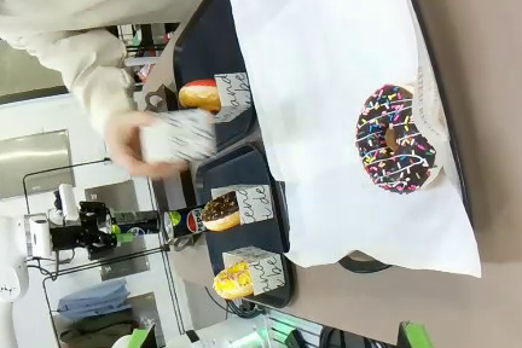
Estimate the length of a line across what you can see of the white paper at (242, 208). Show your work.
Actual span ~ 5.6 cm
Edge pixels: (242, 185), (242, 222)
Apparent span = 222 - 185 = 37 px
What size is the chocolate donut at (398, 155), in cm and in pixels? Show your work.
Actual span ~ 8.6 cm
Edge pixels: (373, 95), (413, 192)
Apparent span = sqrt((413 - 373)**2 + (192 - 95)**2) = 105 px
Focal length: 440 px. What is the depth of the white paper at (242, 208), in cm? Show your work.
Depth = focal length * actual span / apparent span = 440 * 5.6 / 37 = 66.6 cm
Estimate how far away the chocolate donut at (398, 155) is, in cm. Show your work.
Depth = focal length * actual span / apparent span = 440 * 8.6 / 105 = 36.0 cm
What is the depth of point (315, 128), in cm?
45.5
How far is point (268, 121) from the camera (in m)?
0.54
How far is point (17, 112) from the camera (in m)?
3.34
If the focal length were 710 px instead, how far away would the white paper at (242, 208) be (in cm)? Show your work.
Depth = focal length * actual span / apparent span = 710 * 5.6 / 37 = 107.5 cm
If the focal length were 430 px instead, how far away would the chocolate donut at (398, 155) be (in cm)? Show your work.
Depth = focal length * actual span / apparent span = 430 * 8.6 / 105 = 35.2 cm
